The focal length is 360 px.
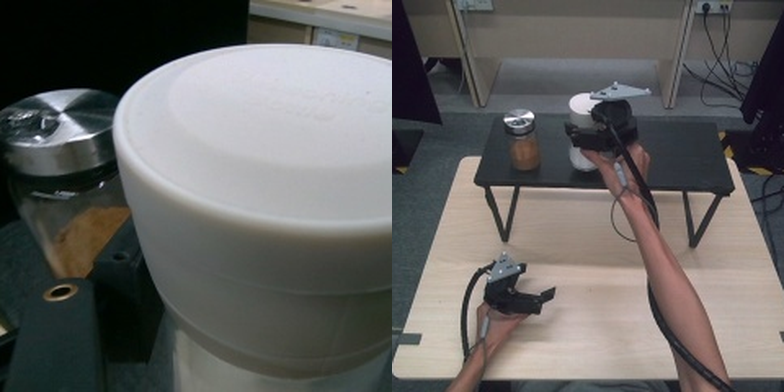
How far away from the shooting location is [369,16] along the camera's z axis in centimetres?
121.7

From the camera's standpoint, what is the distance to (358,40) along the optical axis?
1282mm

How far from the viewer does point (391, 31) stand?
1.183 metres

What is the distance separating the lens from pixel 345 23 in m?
1.275

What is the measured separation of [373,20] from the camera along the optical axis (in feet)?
3.964
